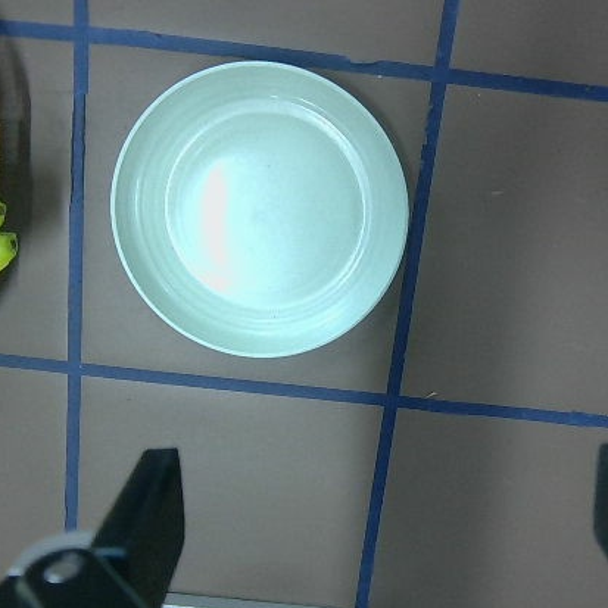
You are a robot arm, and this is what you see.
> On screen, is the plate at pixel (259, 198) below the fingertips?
no
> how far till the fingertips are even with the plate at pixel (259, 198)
around 32.3 cm
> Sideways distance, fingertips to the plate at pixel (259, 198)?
left 7.2 cm
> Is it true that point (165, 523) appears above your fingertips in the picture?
no
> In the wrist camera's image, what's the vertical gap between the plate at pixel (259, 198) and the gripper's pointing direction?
up 3.7 cm
